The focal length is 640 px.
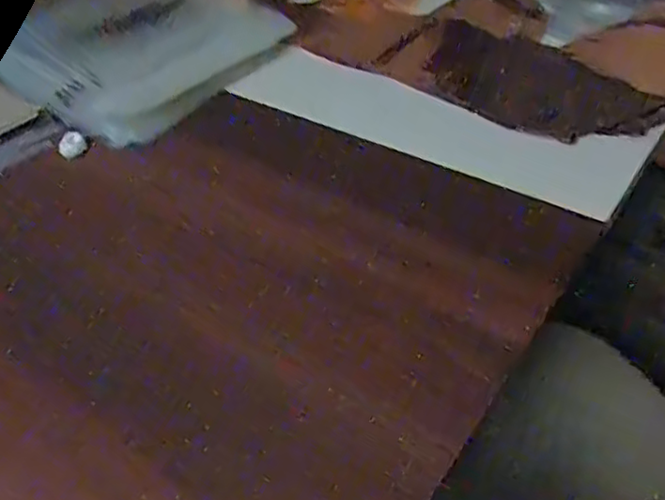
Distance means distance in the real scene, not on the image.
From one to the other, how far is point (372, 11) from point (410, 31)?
1.90 inches

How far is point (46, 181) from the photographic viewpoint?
1.613 ft

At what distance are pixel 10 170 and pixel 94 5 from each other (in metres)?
0.333

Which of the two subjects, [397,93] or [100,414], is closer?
[100,414]

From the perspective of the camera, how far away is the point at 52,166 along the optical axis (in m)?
0.506

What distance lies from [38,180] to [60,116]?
7.5 cm

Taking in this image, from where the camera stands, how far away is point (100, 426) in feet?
1.110

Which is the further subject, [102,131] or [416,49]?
[416,49]

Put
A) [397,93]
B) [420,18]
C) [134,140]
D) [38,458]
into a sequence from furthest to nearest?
[420,18], [397,93], [134,140], [38,458]

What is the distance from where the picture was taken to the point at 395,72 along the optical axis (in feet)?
2.438

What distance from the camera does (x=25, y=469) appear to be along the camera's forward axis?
31.7 centimetres

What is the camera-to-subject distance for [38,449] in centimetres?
32.4

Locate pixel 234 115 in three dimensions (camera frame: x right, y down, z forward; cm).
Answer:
(-8.2, -11.2, 53.0)

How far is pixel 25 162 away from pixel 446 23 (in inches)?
17.22

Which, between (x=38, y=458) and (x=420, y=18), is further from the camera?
(x=420, y=18)

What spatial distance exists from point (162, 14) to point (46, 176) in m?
0.328

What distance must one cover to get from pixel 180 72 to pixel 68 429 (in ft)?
1.811

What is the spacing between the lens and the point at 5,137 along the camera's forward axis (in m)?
0.535

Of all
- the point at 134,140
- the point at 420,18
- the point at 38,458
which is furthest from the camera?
the point at 420,18

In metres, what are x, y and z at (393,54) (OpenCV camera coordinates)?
(0.070, -0.225, 0.734)

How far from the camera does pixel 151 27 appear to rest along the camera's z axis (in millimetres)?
753

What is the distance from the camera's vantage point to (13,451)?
323 millimetres

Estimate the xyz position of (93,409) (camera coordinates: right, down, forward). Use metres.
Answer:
(-0.129, 0.086, 0.343)
